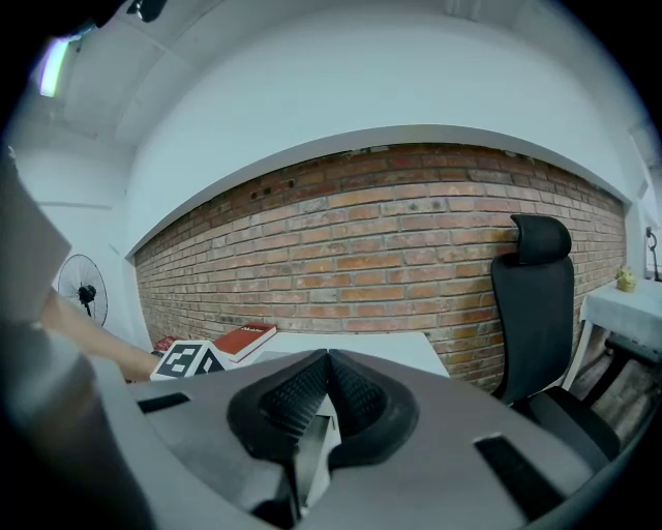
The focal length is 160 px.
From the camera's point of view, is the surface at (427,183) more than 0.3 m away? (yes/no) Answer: Yes
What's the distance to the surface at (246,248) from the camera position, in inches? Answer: I'd estimate 25.2 in.
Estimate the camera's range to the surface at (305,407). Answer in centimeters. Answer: Estimated at 7.5 cm.
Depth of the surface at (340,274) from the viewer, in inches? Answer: It's roughly 21.7 in from the lens.
